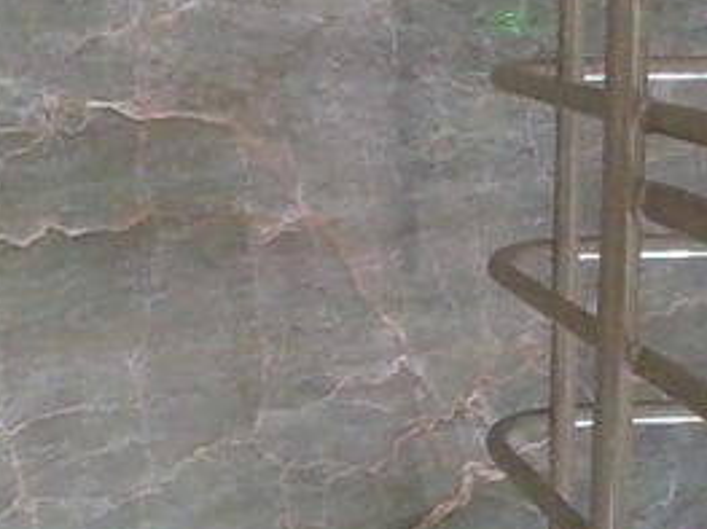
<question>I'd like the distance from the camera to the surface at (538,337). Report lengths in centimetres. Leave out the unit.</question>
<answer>21.2</answer>
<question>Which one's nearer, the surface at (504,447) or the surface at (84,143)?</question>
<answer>surface at (84,143)</answer>
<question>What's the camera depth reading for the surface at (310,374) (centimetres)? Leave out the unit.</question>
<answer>19.9</answer>
